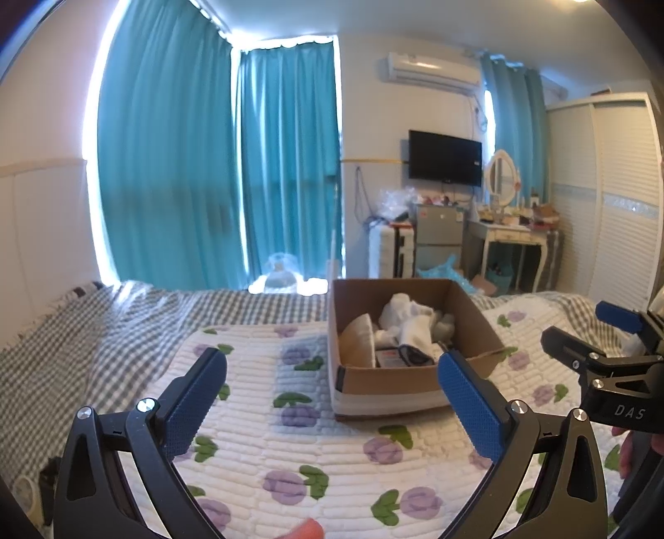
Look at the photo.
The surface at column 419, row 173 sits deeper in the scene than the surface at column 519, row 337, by 5 ft.
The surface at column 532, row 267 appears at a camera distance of 6 ft.
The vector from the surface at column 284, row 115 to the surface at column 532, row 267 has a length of 9 ft.
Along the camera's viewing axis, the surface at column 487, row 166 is 6 ft out.
